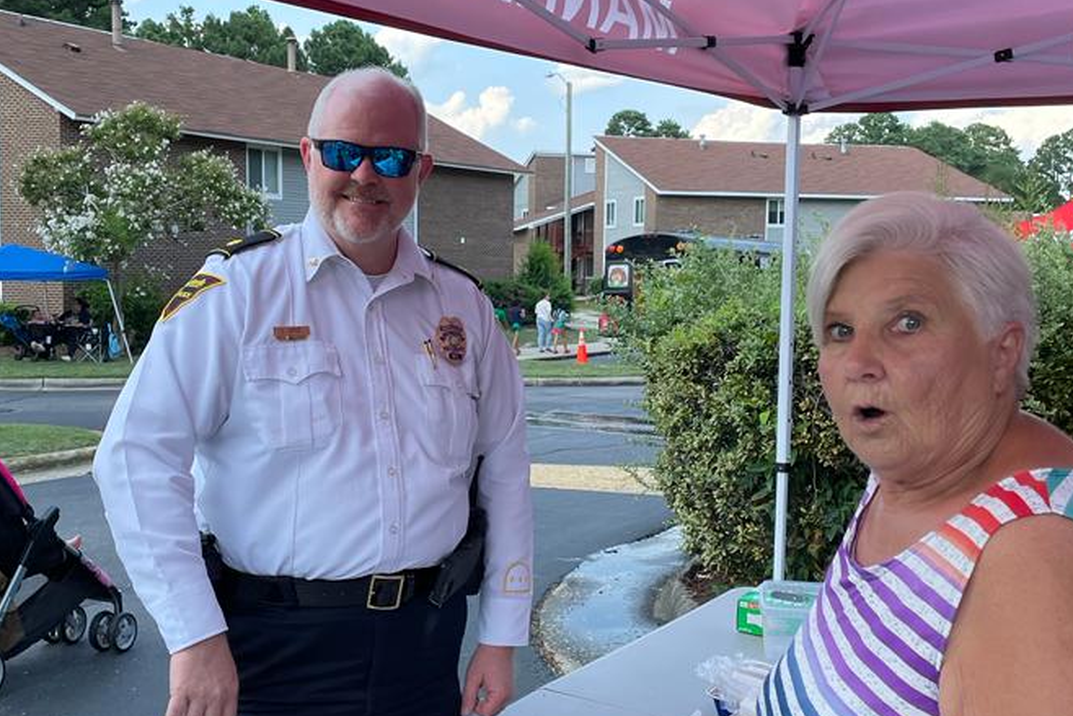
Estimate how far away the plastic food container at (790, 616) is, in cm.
260.0
